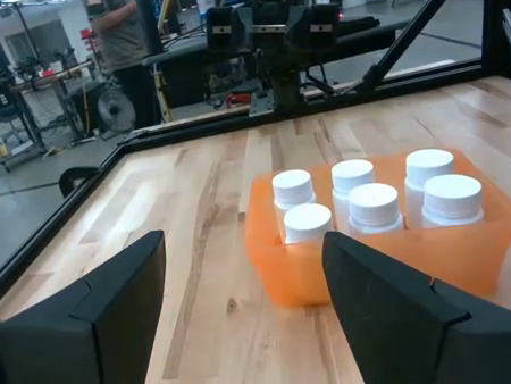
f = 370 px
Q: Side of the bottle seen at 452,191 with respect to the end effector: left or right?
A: right
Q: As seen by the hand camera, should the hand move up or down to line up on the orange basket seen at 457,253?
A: down
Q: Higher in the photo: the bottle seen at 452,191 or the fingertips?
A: the bottle seen at 452,191
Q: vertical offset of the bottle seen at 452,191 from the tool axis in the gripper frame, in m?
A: down: 0.032 metres
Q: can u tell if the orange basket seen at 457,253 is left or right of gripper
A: right
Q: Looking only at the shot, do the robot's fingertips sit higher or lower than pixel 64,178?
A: lower
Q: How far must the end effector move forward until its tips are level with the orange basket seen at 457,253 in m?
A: 0.114 metres
